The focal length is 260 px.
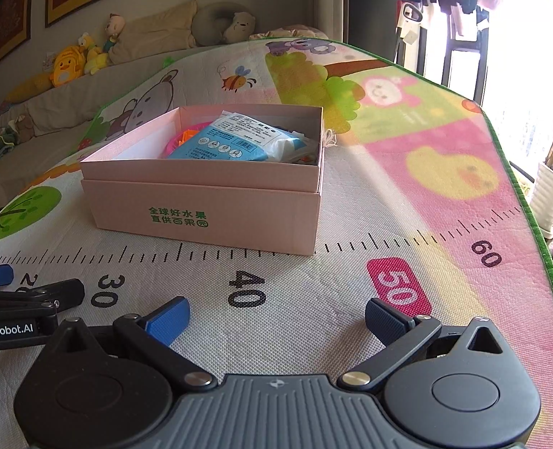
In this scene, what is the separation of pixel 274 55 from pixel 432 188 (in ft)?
1.458

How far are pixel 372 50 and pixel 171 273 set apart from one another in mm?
1206

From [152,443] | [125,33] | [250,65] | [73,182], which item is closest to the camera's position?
[152,443]

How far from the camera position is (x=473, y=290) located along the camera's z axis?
154 millimetres

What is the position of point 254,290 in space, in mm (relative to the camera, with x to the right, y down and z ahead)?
(-13, 41, 164)

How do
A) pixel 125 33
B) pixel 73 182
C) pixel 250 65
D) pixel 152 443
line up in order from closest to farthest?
pixel 152 443 < pixel 73 182 < pixel 250 65 < pixel 125 33

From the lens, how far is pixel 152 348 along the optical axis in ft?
0.215

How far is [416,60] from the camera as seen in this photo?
9.434 feet

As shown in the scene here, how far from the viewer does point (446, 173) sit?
0.899 feet

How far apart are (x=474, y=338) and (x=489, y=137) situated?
378mm

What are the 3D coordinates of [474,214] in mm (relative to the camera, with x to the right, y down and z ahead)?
(201, -13, 217)

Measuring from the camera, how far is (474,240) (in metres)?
0.193

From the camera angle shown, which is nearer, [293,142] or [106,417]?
[106,417]

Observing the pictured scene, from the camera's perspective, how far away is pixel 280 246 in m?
0.187

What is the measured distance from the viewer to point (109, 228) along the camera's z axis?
0.210m

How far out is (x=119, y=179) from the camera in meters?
0.177

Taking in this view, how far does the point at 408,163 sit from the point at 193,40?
1.218 m

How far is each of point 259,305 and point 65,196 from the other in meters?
0.303

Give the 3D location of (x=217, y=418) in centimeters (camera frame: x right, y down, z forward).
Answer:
(-1.2, 3.8, 4.1)

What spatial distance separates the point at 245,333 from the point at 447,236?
18.8 centimetres

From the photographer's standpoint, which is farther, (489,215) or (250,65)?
(250,65)

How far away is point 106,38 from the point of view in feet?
3.348

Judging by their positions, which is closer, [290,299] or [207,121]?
[290,299]
